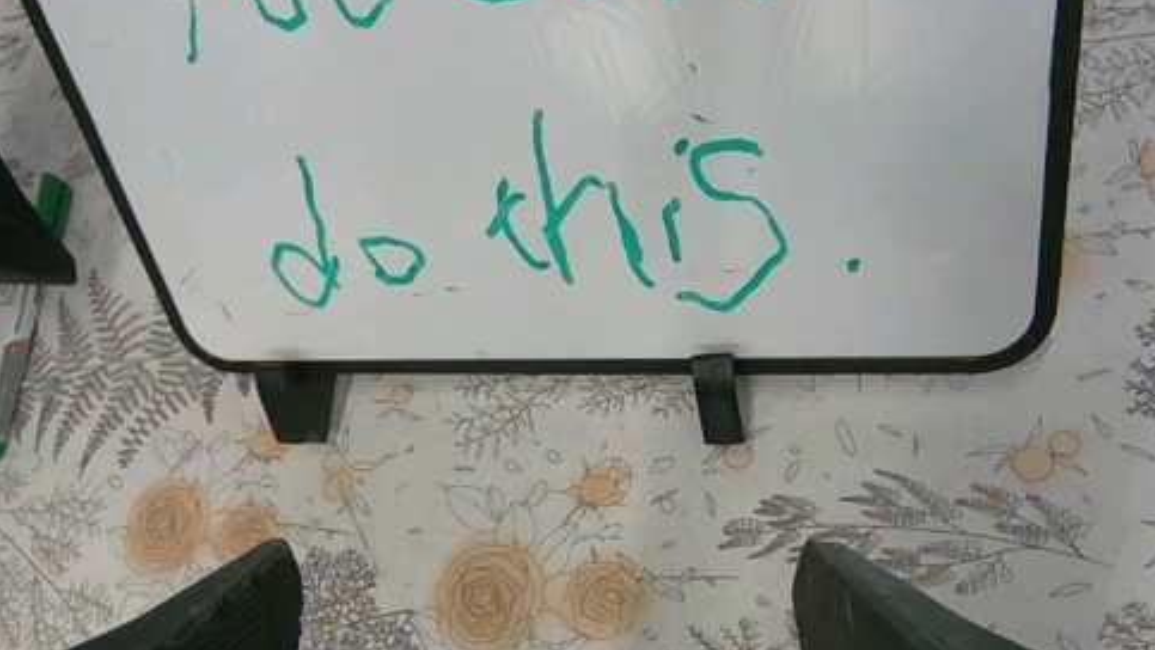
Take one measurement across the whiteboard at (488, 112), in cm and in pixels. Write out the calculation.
Physical size ≈ 29.4 cm
Edges: (80, 112), (1067, 112)
Size in pixels = 1067 - 80 = 987 px
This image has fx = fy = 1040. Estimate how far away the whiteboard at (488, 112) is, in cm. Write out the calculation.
Depth = focal length · physical size / size in pixels = 1040 · 29.4 / 987 = 31.0 cm
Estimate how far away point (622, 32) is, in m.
0.270
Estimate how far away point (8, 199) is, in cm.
41.9
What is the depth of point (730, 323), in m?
0.313
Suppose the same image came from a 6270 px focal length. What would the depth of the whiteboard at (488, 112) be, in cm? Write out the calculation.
Depth = focal length · physical size / size in pixels = 6270 · 29.4 / 987 = 186.8 cm
